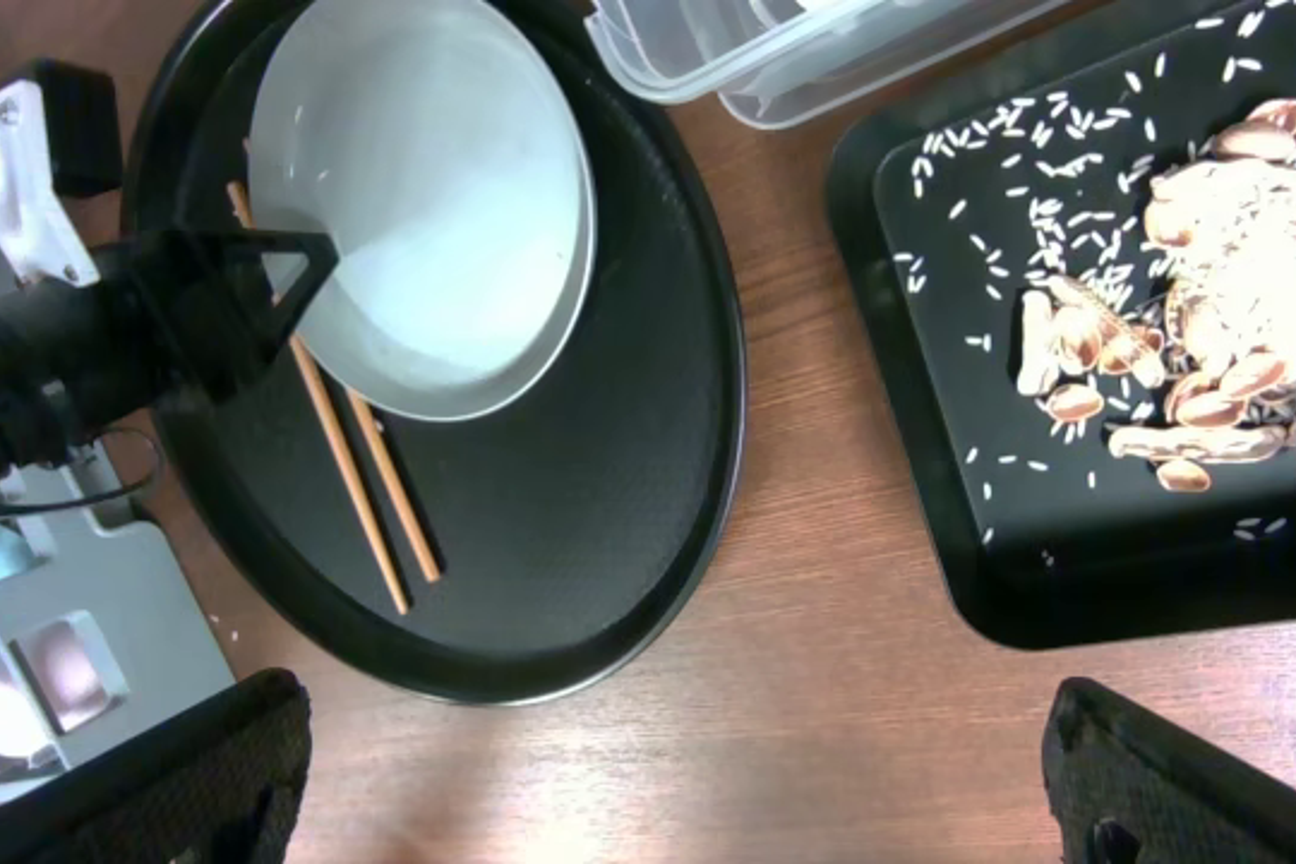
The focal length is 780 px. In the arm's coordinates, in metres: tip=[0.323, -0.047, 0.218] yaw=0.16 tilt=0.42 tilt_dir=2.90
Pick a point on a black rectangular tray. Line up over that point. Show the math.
Black rectangular tray: pixel (1107, 562)
Spot straight below the gripper: (893, 390)
Gap right in the picture ≈ 0.079 m
Gap up in the picture ≈ -0.061 m
Picture right, in the arm's axes = (cos(yaw), sin(yaw)) = (cos(0.16), sin(0.16)) = (0.987, 0.159)
Picture up, in the arm's axes = (-sin(yaw), cos(yaw)) = (-0.159, 0.987)
Move = gap right · picture right + gap up · picture up = 0.079 · (0.987, 0.159) + (-0.061) · (-0.159, 0.987) = (0.088, -0.048) m
Target = tip + move = (0.323, -0.047) + (0.088, -0.048) = (0.411, -0.095) m
Distance to move = √(0.088² + (-0.048)²) = 0.100 m
Lined up before the move (within 0.02 m)? 0.100 ≥ 0.02, so no
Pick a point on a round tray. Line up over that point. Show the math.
Round tray: pixel (574, 488)
Spot straight below the gripper: (893, 390)
Gap right in the picture ≈ -0.143 m
Gap up in the picture ≈ -0.065 m
Picture right, in the arm's axes = (cos(yaw), sin(yaw)) = (cos(0.16), sin(0.16)) = (0.987, 0.159)
Picture up, in the arm's axes = (-sin(yaw), cos(yaw)) = (-0.159, 0.987)
Move = gap right · picture right + gap up · picture up = -0.143 · (0.987, 0.159) + (-0.065) · (-0.159, 0.987) = (-0.131, -0.087) m
Target = tip + move = (0.323, -0.047) + (-0.131, -0.087) = (0.192, -0.134) m
Distance to move = √((-0.131)² + (-0.087)²) = 0.157 m
Lined up before the move (within 0.02 m)? 0.157 ≥ 0.02, so no
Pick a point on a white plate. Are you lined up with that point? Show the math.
White plate: pixel (416, 147)
Spot straight below the gripper: (893, 390)
Gap right in the picture ≈ -0.218 m
Gap up in the picture ≈ 0.089 m
Picture right, in the arm's axes = (cos(yaw), sin(yaw)) = (cos(0.16), sin(0.16)) = (0.987, 0.159)
Picture up, in the arm's axes = (-sin(yaw), cos(yaw)) = (-0.159, 0.987)
Move = gap right · picture right + gap up · picture up = -0.218 · (0.987, 0.159) + 0.089 · (-0.159, 0.987) = (-0.229, 0.053) m
Target = tip + move = (0.323, -0.047) + (-0.229, 0.053) = (0.094, 0.006) m
Distance to move = √((-0.229)² + 0.053²) = 0.235 m
Lined up (within 0.02 m)? 0.235 ≥ 0.02, so no
